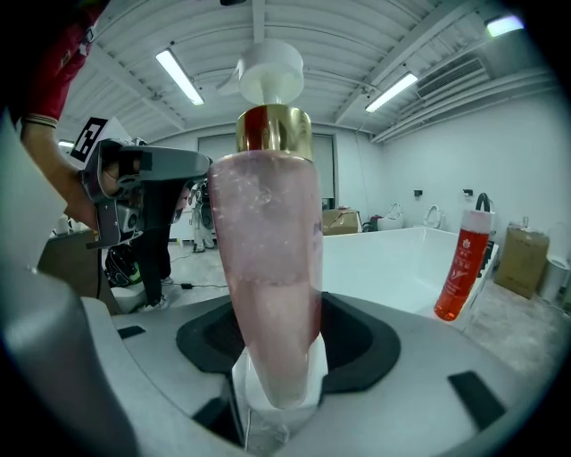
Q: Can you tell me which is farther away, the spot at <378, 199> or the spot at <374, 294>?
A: spot at <378, 199>
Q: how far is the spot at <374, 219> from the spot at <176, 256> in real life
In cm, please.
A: 456
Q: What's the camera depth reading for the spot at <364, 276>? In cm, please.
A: 45
